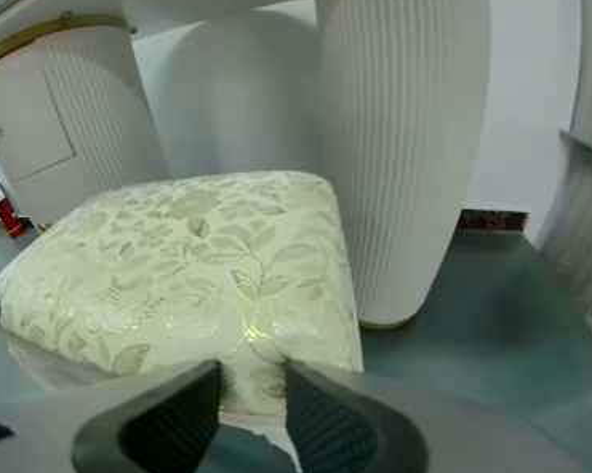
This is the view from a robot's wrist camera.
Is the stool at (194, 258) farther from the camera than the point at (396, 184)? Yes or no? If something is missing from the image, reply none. no
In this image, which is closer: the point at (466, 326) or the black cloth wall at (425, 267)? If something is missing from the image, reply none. none
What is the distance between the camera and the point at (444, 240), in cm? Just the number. 42
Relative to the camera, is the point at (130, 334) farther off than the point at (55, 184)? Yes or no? no
